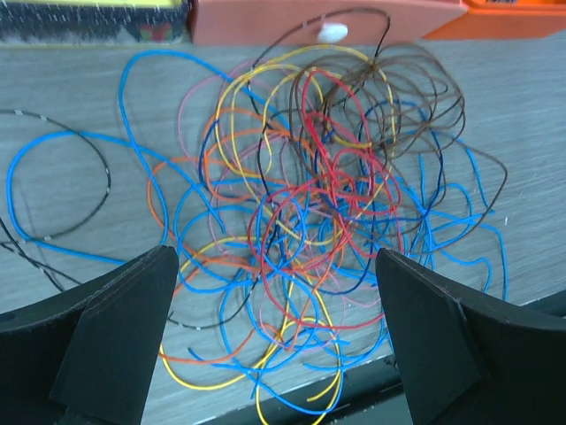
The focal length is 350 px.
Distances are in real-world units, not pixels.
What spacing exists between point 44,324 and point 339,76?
26.1 centimetres

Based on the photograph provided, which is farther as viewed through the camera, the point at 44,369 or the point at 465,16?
the point at 465,16

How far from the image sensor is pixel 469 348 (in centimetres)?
7.8

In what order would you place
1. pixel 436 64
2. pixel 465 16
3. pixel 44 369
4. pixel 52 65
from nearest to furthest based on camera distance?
pixel 44 369
pixel 52 65
pixel 465 16
pixel 436 64

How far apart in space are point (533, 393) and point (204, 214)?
0.219m

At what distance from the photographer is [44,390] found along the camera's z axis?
0.067m

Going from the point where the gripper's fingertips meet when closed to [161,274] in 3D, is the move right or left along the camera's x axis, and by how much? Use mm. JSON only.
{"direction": "left", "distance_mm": 43}

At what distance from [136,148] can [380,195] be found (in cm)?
19.6

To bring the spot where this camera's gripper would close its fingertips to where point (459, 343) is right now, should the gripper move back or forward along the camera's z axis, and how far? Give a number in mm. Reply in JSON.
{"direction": "back", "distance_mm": 68}

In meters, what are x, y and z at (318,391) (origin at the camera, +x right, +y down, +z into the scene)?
(0.030, 0.152, 0.297)

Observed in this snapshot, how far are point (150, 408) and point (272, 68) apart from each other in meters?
0.266

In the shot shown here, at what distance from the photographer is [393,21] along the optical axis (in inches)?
9.61

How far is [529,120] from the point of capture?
0.353m

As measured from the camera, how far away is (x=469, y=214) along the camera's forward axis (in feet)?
1.101

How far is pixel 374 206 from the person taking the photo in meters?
0.296

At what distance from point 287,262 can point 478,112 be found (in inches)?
9.30

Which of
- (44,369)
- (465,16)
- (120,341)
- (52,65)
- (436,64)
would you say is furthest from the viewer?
(436,64)

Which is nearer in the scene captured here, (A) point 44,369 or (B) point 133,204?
(A) point 44,369

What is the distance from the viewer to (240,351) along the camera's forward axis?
270 millimetres

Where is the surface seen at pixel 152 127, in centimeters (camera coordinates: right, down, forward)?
(-9.0, -5.9, 23.8)

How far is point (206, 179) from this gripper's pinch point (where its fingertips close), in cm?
12.2

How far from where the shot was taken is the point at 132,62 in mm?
229

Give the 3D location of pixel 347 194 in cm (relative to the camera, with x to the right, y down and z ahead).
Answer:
(5.1, -1.6, 28.1)

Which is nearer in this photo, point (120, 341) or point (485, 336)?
point (485, 336)

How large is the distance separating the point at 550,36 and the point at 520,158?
12.9 centimetres

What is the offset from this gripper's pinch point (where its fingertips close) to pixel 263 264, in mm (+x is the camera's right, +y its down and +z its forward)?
(-12, 19, 112)

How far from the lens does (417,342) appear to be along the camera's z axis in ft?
0.348
